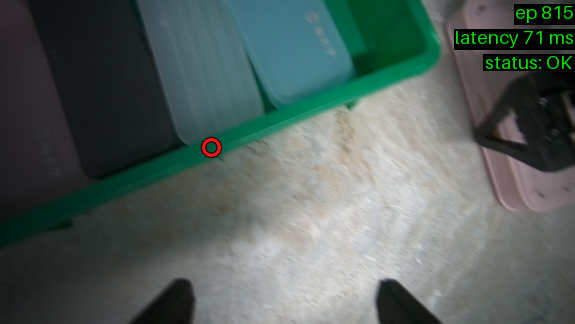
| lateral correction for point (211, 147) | Left. |
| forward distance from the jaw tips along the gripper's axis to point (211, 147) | 7.1 cm. |
